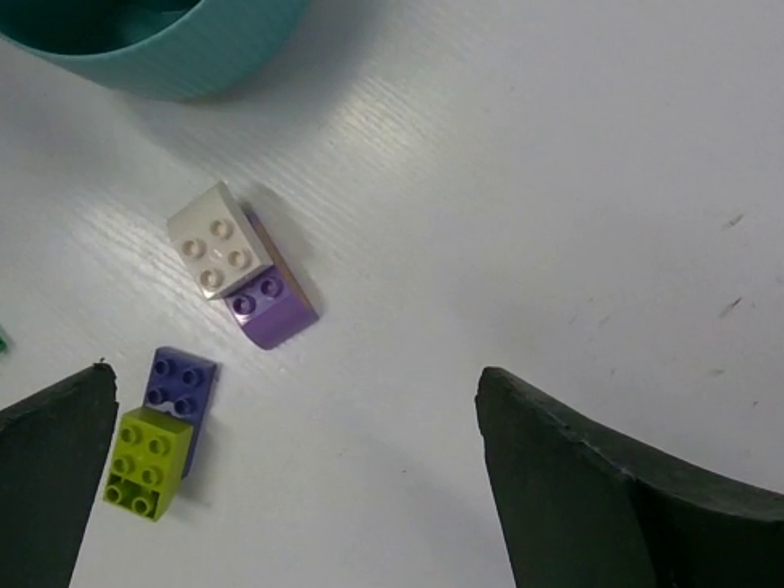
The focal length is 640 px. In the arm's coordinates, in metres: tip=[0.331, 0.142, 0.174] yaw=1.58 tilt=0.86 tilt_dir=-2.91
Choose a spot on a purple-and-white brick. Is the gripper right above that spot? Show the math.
Purple-and-white brick: at (243, 265)
Going straight down, the gripper lands at: (392, 328)
Gap right in the image ≈ -0.061 m
Gap up in the image ≈ 0.030 m
Image right, in the arm's axes = (cos(yaw), sin(yaw)) = (cos(1.58), sin(1.58)) = (-0.009, 1.000)
Image up, in the arm's axes = (-sin(yaw), cos(yaw)) = (-1.000, -0.009)
Move = gap right × image right + gap up × image up = -0.061 × (-0.009, 1.000) + 0.030 × (-1.000, -0.009) = (-0.029, -0.061) m
Goal = tip + move = (0.331, 0.142) + (-0.029, -0.061) = (0.302, 0.081) m
Length of the move = √((-0.029)² + (-0.061)²) = 0.068 m
Lined up (within 0.02 m)? 0.068 ≥ 0.02, so no
